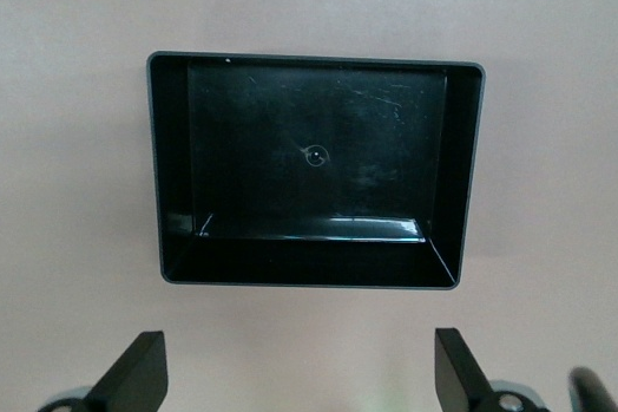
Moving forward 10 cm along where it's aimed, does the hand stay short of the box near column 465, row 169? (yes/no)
Yes.
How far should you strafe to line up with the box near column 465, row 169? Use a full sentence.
The left-right offset of the box near column 465, row 169 with respect to the end effector is 15.5 cm right.
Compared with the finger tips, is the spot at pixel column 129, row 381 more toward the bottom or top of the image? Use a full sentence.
The spot at pixel column 129, row 381 is nearer the bottom of the image than the finger tips.
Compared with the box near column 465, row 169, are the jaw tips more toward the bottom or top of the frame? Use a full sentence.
The jaw tips are nearer the bottom of the frame than the box near column 465, row 169.
